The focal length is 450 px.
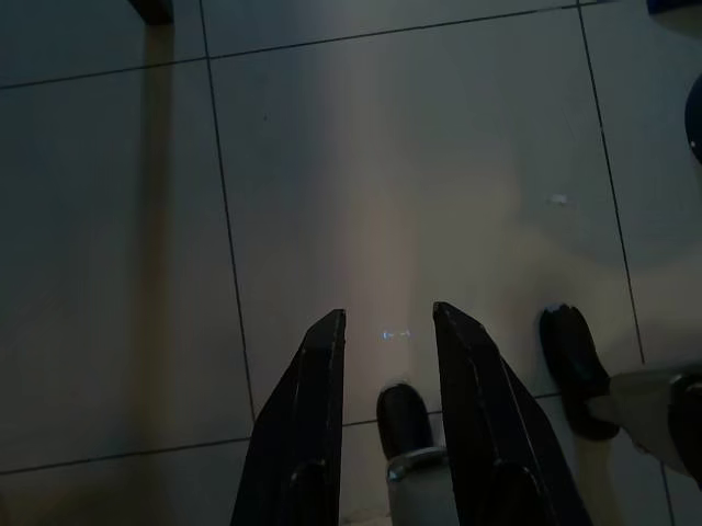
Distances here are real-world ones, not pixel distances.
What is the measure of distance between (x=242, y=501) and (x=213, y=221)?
602 mm

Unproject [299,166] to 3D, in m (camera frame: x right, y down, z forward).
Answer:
(-0.075, -0.134, 0.635)

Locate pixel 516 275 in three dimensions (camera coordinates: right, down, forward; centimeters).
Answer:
(22.6, 2.0, 62.4)

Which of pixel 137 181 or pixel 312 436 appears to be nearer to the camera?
pixel 312 436

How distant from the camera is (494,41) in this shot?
64.1 centimetres

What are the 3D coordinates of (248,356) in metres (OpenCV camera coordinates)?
(-0.146, 0.132, 0.624)

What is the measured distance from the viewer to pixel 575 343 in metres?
0.600

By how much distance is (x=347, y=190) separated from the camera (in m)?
0.630

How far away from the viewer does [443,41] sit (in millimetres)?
639

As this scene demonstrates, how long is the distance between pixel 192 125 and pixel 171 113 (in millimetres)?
35

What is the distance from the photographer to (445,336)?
0.321 feet

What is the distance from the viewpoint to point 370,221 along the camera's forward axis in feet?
2.054

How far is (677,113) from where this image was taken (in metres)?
0.639

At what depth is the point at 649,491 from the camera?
23.89 inches

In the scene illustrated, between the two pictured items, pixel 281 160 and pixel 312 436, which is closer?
pixel 312 436

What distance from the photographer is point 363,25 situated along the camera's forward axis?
0.642 m

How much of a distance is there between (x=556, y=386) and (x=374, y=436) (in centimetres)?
26.0

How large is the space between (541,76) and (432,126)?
0.174 meters

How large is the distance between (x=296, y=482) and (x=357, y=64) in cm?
65.3

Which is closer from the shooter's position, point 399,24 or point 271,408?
point 271,408

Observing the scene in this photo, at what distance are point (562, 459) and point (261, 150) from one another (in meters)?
0.621
